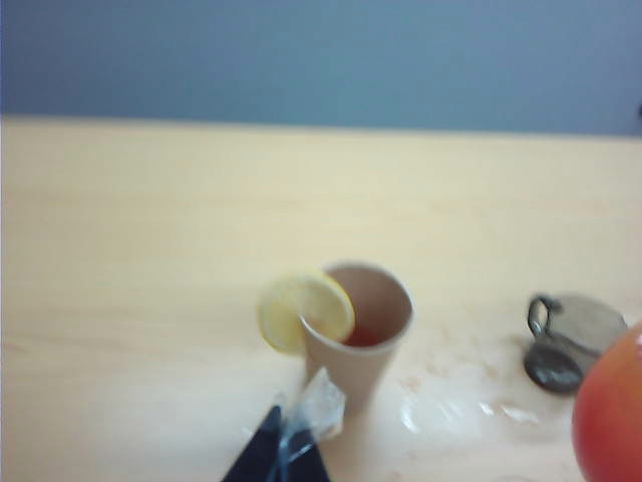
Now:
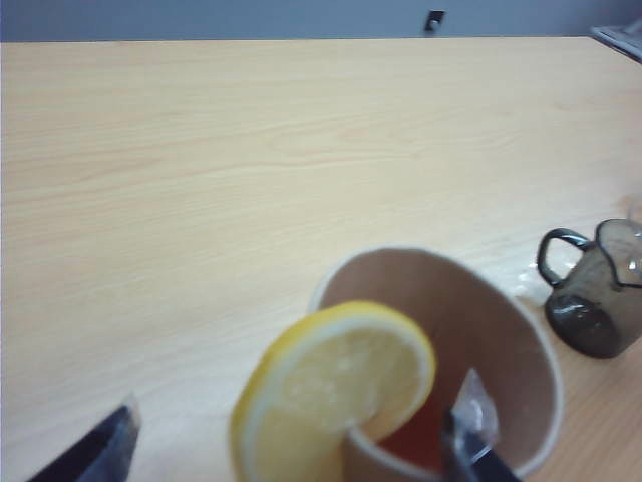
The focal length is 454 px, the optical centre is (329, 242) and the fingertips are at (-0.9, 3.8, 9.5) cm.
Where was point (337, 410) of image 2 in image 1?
[297, 308]
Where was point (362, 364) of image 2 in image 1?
[312, 295]
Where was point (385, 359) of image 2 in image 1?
[323, 297]
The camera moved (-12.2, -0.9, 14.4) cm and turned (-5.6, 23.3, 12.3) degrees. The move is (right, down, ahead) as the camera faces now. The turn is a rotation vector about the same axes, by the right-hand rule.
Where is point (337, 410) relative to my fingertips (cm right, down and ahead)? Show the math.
Same point in image 1: (297, 308)
Lens distortion: small
Corrected for the turn = (297, 308) rotated by (5.6, -23.3, -12.3) degrees = (110, 295)
Parallax in x = 110 - 337 = -227 px
Pixels from centre = 110 - 329 = -219 px
Depth = (focal length · move right - pixels from centre · move ahead) / parallax = (454 · (-12.2) - (-219) · 14.4) / (-227) = (-5538.8 - (-3153.6)) / (-227) = -2385.2 / (-227) = 10.5 cm
Right of the camera = (x - centre x) · depth / focal length = (337 - 329) · 10.5 / 454 = 0.2 cm
Down from the camera = (y - centre y) · depth / focal length = (410 - 242) · 10.5 / 454 = 3.9 cm
Offset = (right, down, depth) - fingertips = (0.2, 3.9, 10.5) - (-0.9, 3.8, 9.5) = (1.1, 0.1, 1.0) cm
Between the fingers? maybe
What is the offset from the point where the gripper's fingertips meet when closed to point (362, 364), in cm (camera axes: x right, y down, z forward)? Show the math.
Same point in image 1: (312, 295)
Lens distortion: small
Corrected for the turn = (312, 295) rotated by (5.6, -23.3, -12.3) degrees = (124, 277)
Parallax in x = 124 - 362 = -238 px
Pixels from centre = 124 - 329 = -205 px
Depth = (focal length · move right - pixels from centre · move ahead) / parallax = (454 · (-12.2) - (-205) · 14.4) / (-238) = (-5538.8 - (-2952)) / (-238) = -2586.8 / (-238) = 10.9 cm
Right of the camera = (x - centre x) · depth / focal length = (362 - 329) · 10.9 / 454 = 0.8 cm
Down from the camera = (y - centre y) · depth / focal length = (364 - 242) · 10.9 / 454 = 2.9 cm
Offset = (right, down, depth) - fingertips = (0.8, 2.9, 10.9) - (-0.9, 3.8, 9.5) = (1.7, -0.9, 1.4) cm
Between the fingers? no
